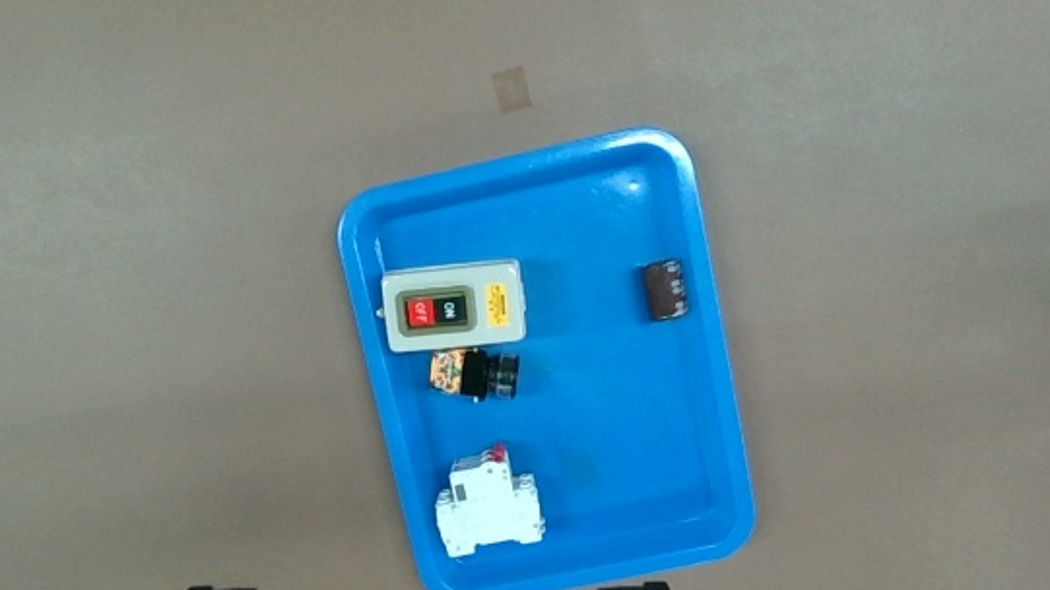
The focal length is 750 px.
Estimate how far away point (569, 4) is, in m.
0.55
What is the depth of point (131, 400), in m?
0.61
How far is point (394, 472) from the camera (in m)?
0.58
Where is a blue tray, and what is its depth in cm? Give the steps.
Location: (622, 422)
Endpoints: (378, 405), (722, 334)
Span in pixels = √((722 - 378)² + (405 - 334)²) = 351 px
True span ≈ 26.3 cm
Distance from the camera = focal length · true span / span in pixels = 750 · 26.3 / 351 = 56.2 cm
